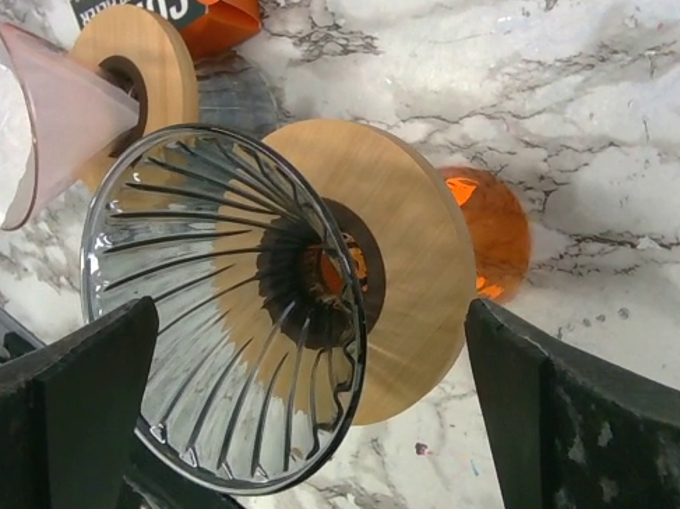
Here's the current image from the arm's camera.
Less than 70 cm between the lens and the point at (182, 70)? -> yes
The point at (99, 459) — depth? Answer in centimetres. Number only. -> 11.4
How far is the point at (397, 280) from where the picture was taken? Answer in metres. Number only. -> 0.195
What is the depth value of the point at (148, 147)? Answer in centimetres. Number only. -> 16.1
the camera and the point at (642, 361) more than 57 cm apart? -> no
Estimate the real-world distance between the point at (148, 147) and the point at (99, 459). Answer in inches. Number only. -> 3.5
